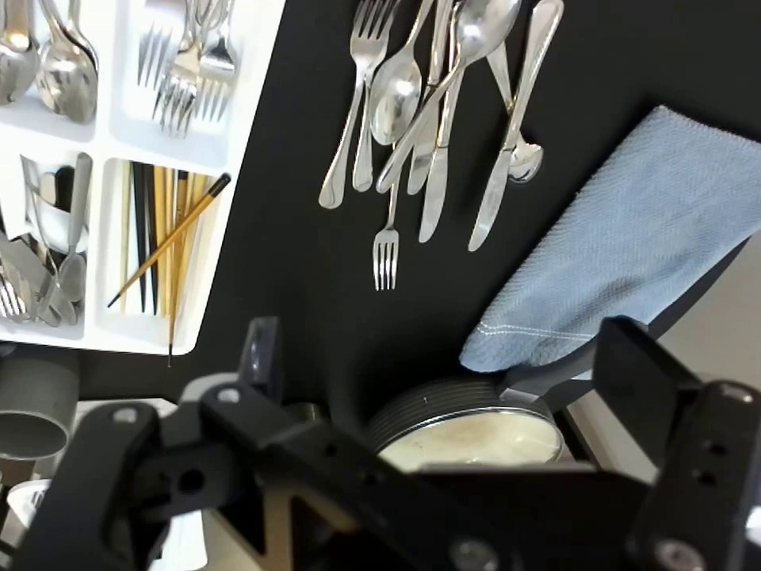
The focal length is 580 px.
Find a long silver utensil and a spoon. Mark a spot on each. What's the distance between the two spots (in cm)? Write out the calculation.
Long silver utensil: pixel (498, 179), depth: about 50.7 cm
Spoon: pixel (67, 76), depth: about 38.7 cm
Gap in the image plane: about 32.3 cm
Depth gap = 50.7 - 38.7 = 12.0 cm
Total distance = sqrt(gap in the image plane^2 + depth gap^2) = sqrt(32.3^2 + 12.0^2) = 34.5 cm
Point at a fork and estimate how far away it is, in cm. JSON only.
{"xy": [364, 28], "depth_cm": 41.0}
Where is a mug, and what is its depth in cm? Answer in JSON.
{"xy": [18, 427], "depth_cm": 55.5}
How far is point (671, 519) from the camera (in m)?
0.073
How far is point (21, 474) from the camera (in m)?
0.654
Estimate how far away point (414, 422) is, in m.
0.717
